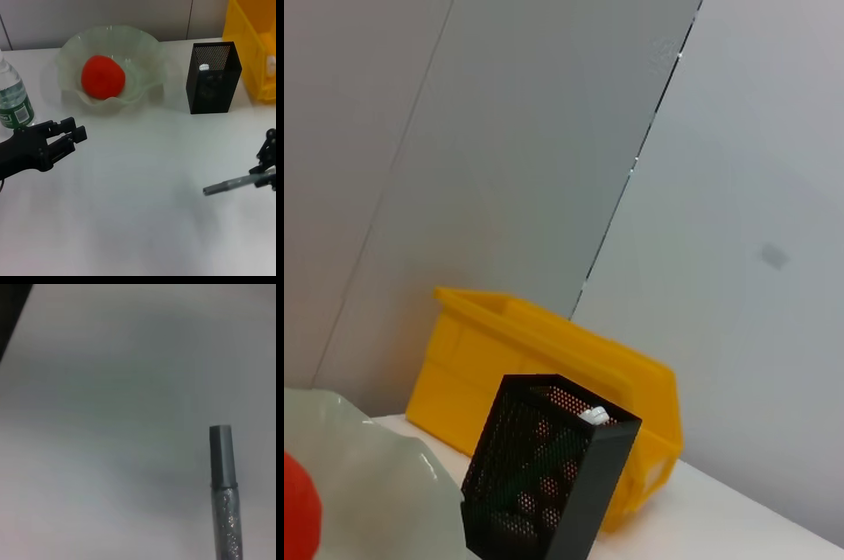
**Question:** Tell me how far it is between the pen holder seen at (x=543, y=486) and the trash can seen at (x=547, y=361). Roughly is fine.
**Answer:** 140mm.

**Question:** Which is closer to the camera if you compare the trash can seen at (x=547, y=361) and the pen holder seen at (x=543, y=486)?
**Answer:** The pen holder.

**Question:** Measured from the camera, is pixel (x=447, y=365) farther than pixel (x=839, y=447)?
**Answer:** No.

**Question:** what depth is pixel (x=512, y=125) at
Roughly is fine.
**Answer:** 658mm.

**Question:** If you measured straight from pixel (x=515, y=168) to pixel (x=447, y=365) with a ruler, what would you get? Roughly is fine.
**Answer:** 213mm.

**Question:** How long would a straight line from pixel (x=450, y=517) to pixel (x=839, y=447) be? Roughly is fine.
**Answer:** 595mm.

